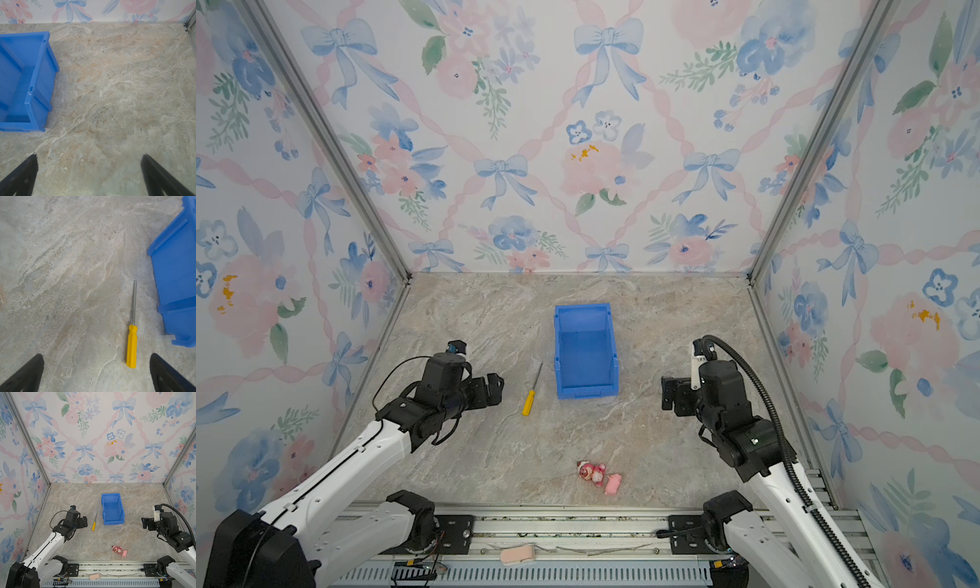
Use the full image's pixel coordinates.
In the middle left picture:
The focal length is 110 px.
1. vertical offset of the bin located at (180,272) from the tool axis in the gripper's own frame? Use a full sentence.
In the gripper frame, the vertical correction needed to align with the bin located at (180,272) is 3.4 centimeters up.
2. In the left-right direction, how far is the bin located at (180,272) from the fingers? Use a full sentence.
The horizontal offset in the image from the tool tip to the bin located at (180,272) is 15.0 centimeters right.
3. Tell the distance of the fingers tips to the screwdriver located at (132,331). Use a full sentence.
The Euclidean distance from the gripper fingertips to the screwdriver located at (132,331) is 12.8 centimeters.
